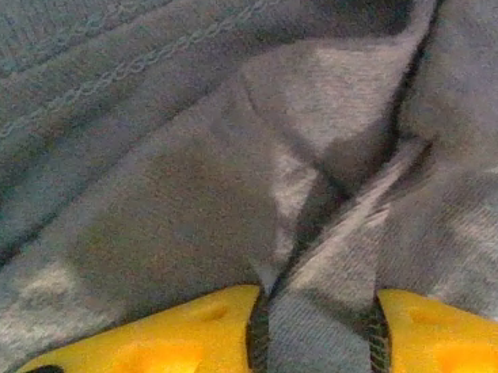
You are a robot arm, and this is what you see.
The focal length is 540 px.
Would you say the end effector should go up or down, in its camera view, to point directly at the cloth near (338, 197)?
Move the hand up.
